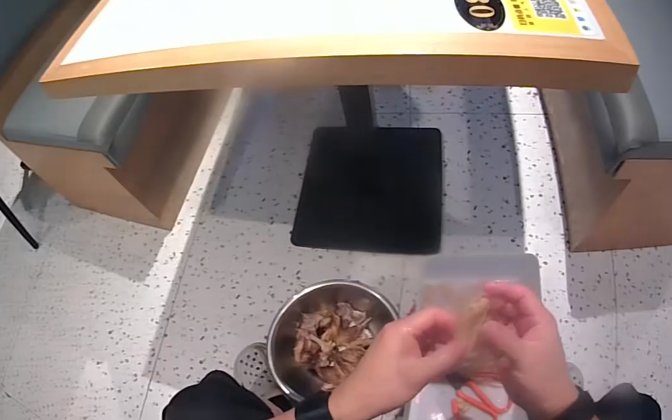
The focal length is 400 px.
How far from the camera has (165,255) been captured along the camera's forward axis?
1056 millimetres

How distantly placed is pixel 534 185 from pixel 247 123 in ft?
2.93

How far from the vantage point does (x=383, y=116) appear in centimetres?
116.1

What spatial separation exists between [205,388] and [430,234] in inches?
26.35

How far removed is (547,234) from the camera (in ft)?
3.03

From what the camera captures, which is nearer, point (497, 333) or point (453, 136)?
point (497, 333)

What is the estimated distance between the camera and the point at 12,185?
4.097 ft

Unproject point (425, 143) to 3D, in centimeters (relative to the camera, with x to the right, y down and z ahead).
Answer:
(26.1, -18.1, 110.5)

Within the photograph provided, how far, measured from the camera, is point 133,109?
0.78 meters

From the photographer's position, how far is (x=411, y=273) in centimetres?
95.1

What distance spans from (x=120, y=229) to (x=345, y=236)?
2.275ft

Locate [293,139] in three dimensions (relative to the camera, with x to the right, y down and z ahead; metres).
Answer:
(-0.127, -0.214, 1.184)

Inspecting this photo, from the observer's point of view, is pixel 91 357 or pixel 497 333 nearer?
pixel 497 333

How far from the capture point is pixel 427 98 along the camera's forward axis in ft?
3.83

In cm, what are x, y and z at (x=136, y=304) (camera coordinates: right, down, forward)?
(-54.6, 28.8, 99.6)

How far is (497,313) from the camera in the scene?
1.259 ft

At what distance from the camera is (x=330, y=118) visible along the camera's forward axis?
1.22 metres

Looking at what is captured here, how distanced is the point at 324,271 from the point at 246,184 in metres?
0.36

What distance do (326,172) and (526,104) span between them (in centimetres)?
65.2

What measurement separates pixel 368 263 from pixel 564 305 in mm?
517
